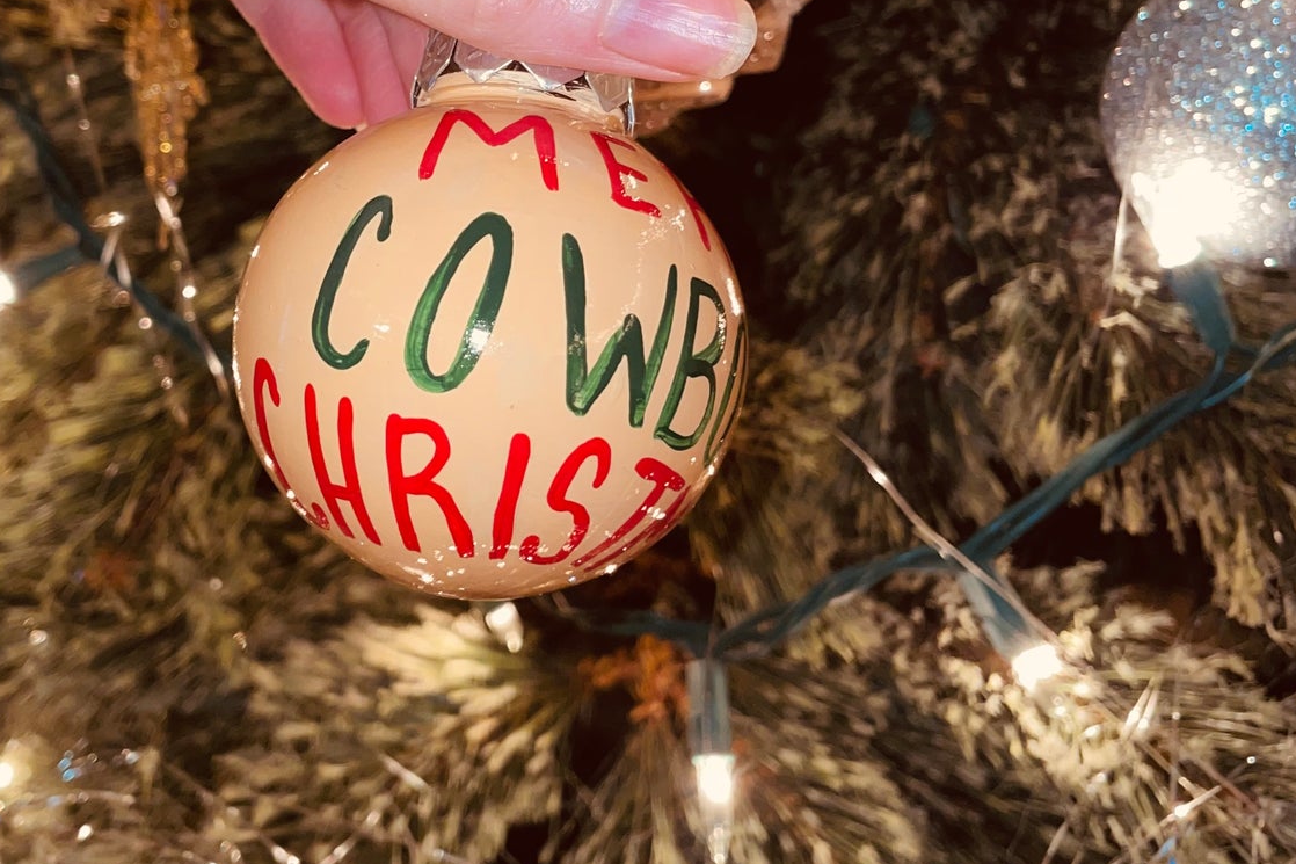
* **the tan ball ornament seen at (492, 339) z-depth (millimeters):** 285
* **measured distance the ornament cap seen at (519, 84) to the tan ball ornament seen at (492, 339) (millimeters):** 42
* **the ornament cap seen at (519, 84) camera distance (millimeters):** 312
* **depth to pixel (202, 790) (millimeters):** 400
* **estimated depth of pixel (838, 478) (millimeters):** 375
